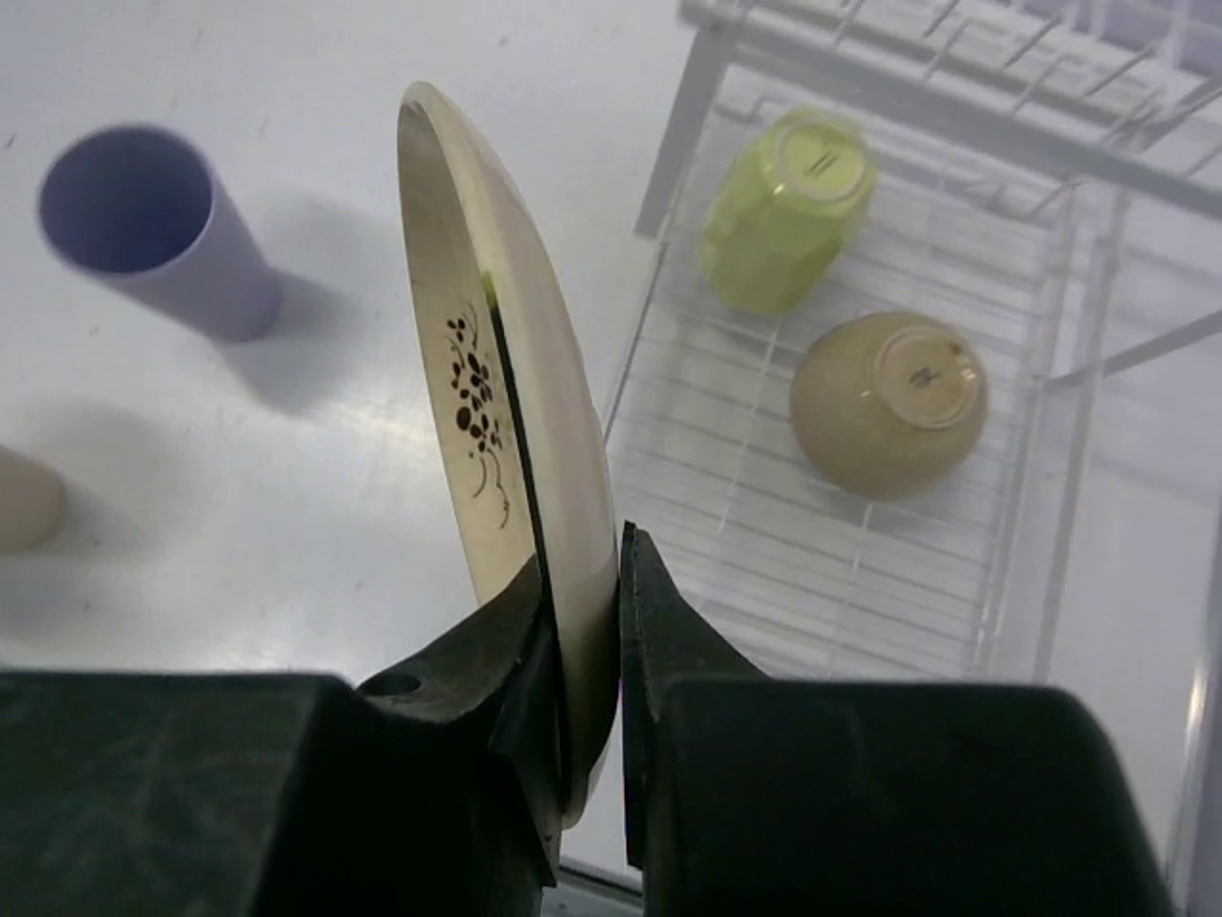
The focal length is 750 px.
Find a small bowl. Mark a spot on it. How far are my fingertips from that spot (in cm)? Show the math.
Where the fingertips would meet: at (599, 547), depth: about 14.9 cm
Small bowl: at (888, 396), depth: about 40.8 cm
Ahead = object depth - fingertip depth = 40.8 - 14.9 = 25.9 cm
Right of the fingertips: about 14.8 cm
Down from the fingertips: about -5.0 cm
Total distance = sqrt(ahead^2 + right^2 + down^2) = sqrt(25.9^2 + 14.8^2 + (-5.0)^2) = 30.2 cm
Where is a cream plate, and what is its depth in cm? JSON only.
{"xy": [482, 256], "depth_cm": 11.3}
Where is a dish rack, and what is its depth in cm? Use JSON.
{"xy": [1045, 134], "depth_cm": 29.2}
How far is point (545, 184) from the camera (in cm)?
53.2
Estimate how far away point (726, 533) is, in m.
0.49
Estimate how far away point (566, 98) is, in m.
0.55
